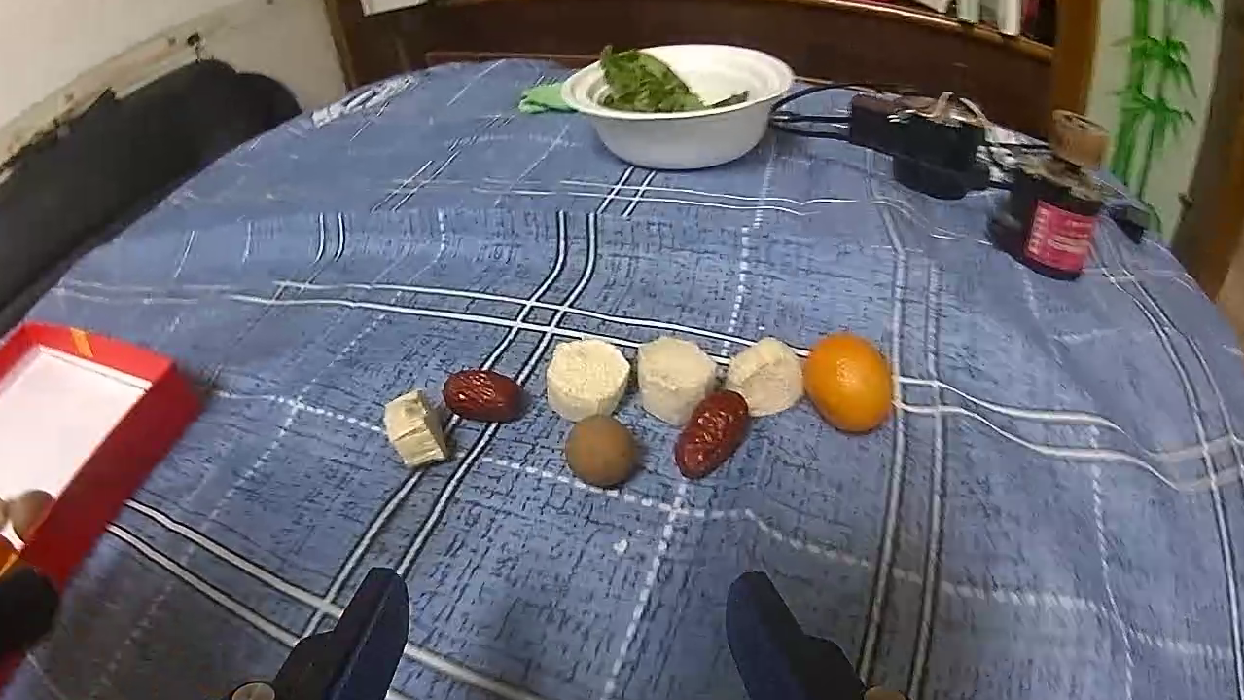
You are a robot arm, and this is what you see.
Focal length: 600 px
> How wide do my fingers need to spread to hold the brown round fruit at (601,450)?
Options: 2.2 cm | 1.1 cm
2.2 cm
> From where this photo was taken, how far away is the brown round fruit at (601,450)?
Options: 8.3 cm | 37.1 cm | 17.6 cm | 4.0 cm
17.6 cm
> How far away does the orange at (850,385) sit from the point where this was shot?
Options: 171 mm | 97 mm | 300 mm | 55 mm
171 mm
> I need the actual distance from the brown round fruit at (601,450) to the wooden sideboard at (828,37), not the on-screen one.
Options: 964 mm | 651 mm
651 mm
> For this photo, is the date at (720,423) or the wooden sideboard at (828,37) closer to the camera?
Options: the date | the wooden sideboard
the date
